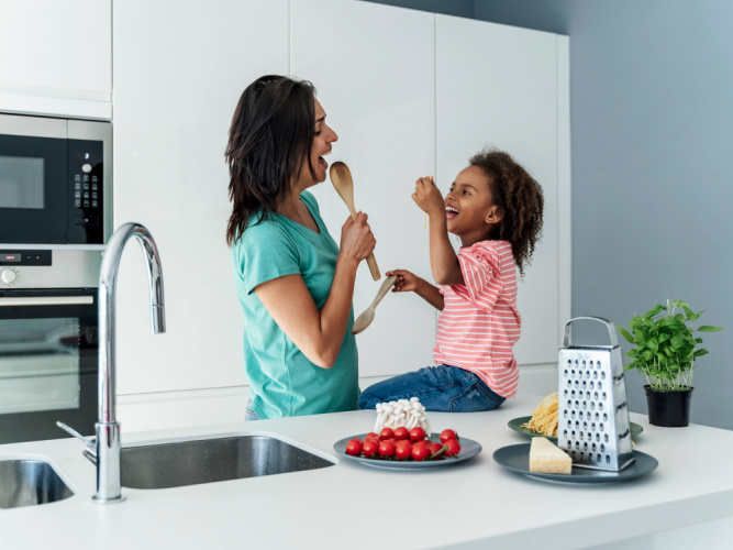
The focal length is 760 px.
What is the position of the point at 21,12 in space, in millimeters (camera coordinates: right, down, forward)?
(-971, -737, 2116)

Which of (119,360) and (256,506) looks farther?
(119,360)

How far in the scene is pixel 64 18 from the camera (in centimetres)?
217

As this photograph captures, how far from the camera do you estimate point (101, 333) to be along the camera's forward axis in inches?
35.8

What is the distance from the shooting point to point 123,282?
7.35 feet

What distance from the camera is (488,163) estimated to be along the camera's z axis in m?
1.94

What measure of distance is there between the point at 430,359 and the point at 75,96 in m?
1.46

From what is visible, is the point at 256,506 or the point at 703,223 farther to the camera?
the point at 703,223

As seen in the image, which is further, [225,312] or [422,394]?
[225,312]

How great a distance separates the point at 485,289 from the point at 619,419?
68 centimetres

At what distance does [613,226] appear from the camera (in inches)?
113

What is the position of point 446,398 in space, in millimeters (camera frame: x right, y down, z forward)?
(160, 247, 1513)

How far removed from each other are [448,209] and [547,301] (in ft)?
3.98

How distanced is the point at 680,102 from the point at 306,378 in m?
1.80

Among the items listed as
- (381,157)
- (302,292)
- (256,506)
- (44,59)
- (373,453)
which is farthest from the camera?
(381,157)

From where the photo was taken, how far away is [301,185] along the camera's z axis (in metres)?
1.53

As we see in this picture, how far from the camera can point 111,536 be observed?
79cm

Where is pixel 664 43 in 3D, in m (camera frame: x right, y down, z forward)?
(1.03, -0.80, 2.64)

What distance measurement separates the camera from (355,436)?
1205mm

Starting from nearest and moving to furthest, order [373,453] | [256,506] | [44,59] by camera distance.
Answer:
1. [256,506]
2. [373,453]
3. [44,59]

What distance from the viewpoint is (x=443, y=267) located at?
1666 millimetres

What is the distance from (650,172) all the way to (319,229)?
1.58m

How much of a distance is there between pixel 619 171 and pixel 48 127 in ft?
6.49
